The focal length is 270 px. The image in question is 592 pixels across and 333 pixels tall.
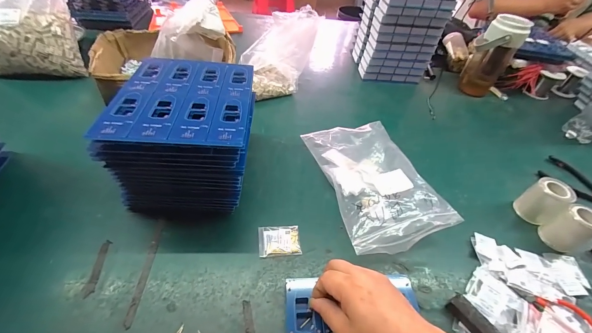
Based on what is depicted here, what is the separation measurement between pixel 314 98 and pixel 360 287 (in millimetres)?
489

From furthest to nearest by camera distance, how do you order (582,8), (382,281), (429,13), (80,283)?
(582,8), (429,13), (80,283), (382,281)

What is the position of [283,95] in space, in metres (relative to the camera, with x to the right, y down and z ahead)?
(-0.030, -0.169, 0.651)

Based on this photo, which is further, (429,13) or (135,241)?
(429,13)

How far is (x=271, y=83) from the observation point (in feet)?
2.058

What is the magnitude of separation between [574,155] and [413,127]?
388 mm

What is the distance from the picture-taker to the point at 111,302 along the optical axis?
32.5 centimetres

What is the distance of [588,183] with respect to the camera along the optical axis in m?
0.535

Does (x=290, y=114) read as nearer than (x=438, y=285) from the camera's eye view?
No

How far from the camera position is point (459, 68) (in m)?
0.798

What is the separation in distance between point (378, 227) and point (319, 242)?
0.088 m

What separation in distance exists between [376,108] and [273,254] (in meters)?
0.449

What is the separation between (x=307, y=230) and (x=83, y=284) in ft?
0.958

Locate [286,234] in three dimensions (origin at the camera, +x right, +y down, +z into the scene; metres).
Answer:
(-0.013, 0.100, 0.400)

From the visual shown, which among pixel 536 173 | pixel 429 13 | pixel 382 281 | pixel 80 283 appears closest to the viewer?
pixel 382 281

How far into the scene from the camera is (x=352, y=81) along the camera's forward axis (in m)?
0.747

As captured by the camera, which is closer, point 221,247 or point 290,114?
point 221,247

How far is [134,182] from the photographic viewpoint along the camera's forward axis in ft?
1.204

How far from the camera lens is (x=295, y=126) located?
1.918 feet

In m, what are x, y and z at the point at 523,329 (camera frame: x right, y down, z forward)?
(0.278, 0.199, 0.334)

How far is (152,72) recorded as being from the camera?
0.379m

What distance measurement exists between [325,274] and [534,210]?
399mm

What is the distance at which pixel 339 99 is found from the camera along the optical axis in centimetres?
68.1
